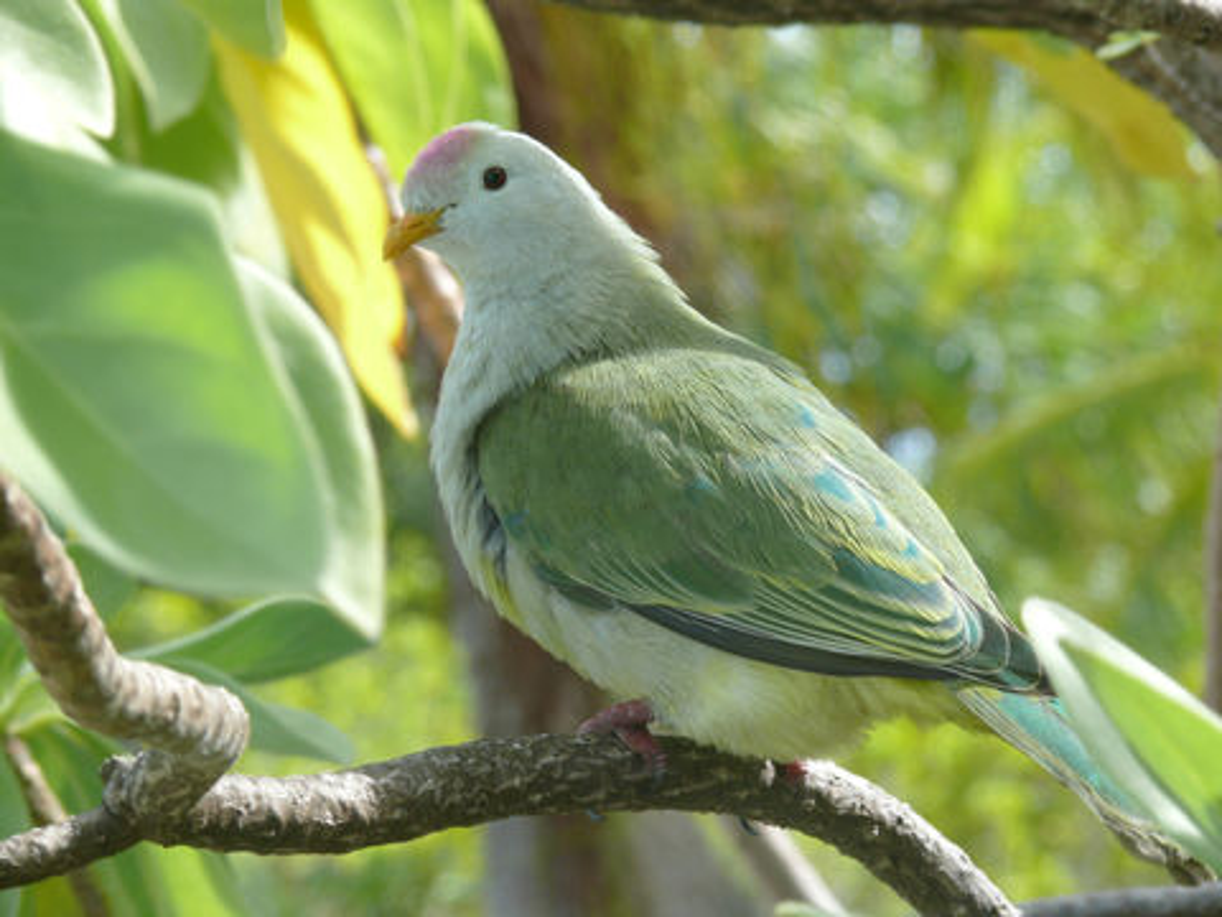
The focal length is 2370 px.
Prompt: is the green fruit dove at <698, 497> over 2 inches wide
Yes or no?
Response: yes

Prompt: How much length does the green fruit dove at <698, 497> have in inches?
Response: I make the green fruit dove at <698, 497> about 7.9 inches.

